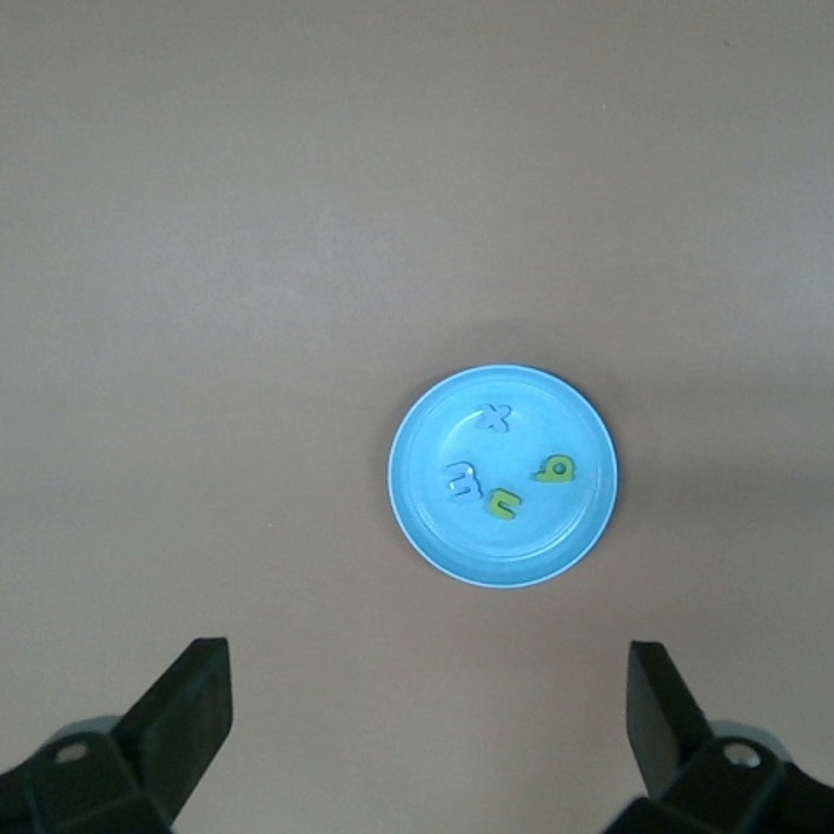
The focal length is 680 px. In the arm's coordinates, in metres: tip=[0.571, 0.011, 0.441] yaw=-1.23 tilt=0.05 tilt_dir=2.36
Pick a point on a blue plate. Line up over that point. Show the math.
Blue plate: at (503, 461)
Spot straight below the gripper: (484, 438)
Error right in the picture ≈ 0.017 m
Error up in the picture ≈ -0.021 m
Picture right, in the arm's axes = (cos(yaw), sin(yaw)) = (cos(-1.23), sin(-1.23)) = (0.334, -0.942)
Picture up, in the arm's axes = (-sin(yaw), cos(yaw)) = (0.942, 0.334)
Move = error right * picture right + error up * picture up = 0.017 * (0.334, -0.942) + (-0.021) * (0.942, 0.334) = (-0.014, -0.023) m
Goal = tip + move = (0.571, 0.011) + (-0.014, -0.023) = (0.557, -0.012) m
Distance to move = sqrt((-0.014)^2 + (-0.023)^2) = 0.027 m
Lined up before moving (within 0.02 m)? 0.027 >= 0.02, so no
